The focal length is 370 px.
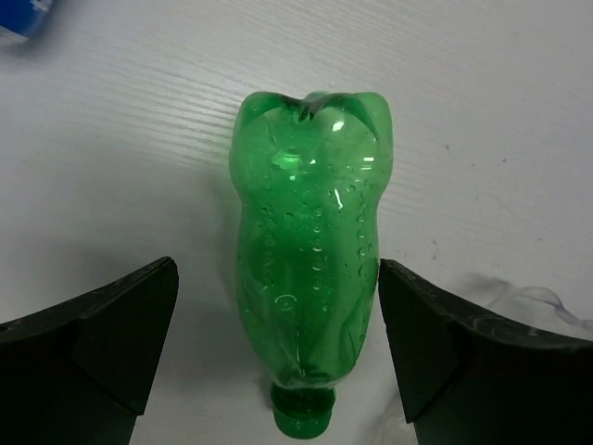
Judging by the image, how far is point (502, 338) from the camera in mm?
67

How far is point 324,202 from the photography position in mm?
124

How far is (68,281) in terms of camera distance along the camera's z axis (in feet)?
0.55

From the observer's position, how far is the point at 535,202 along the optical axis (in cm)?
21.0

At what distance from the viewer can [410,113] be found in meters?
0.19

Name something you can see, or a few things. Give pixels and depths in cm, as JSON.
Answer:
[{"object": "green bottle", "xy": [310, 269], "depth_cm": 12.8}]

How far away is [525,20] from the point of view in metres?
0.19

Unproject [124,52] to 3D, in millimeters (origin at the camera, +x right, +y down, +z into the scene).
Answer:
(-72, -76, 158)

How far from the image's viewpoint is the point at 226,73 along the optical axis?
16.8 centimetres

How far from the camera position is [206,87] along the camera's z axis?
167 millimetres

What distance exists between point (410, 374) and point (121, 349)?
8.4 centimetres

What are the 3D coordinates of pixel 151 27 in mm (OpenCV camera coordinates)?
(-61, -87, 159)

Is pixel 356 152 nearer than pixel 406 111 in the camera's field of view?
Yes

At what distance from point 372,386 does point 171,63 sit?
0.650 feet

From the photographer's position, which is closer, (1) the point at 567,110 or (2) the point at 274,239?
(2) the point at 274,239

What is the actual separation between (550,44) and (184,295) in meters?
0.24

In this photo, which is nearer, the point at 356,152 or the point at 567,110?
the point at 356,152

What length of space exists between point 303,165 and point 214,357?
0.12 meters
